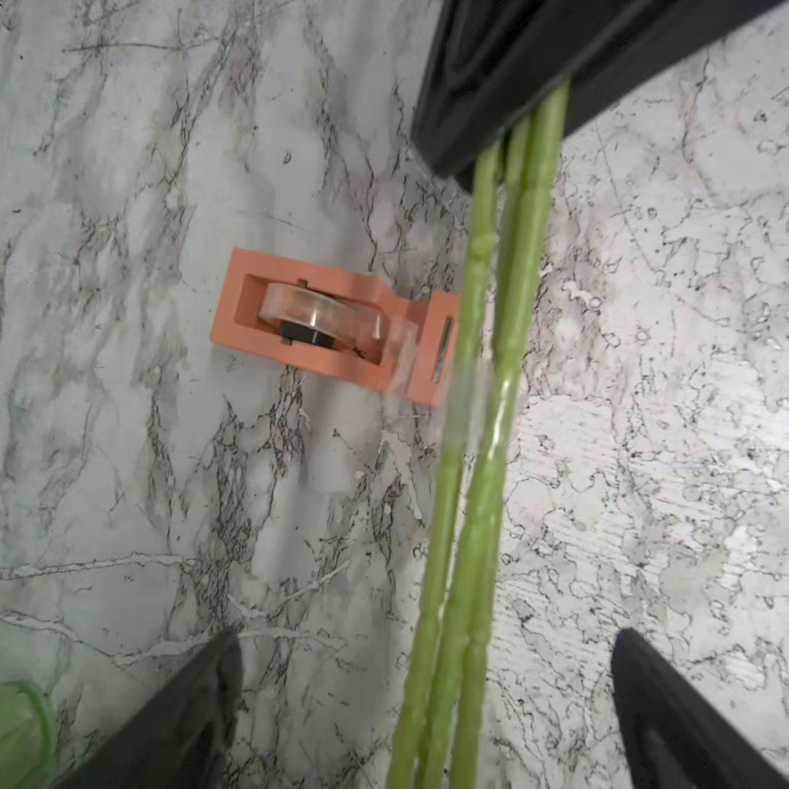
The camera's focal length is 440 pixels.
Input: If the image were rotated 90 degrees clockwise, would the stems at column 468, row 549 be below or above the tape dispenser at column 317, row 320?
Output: below
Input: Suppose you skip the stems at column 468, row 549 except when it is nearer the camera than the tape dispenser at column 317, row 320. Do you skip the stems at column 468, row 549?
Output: no
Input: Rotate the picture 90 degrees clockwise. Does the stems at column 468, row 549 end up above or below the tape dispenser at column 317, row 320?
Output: below
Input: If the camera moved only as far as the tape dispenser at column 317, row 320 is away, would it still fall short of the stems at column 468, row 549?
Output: no
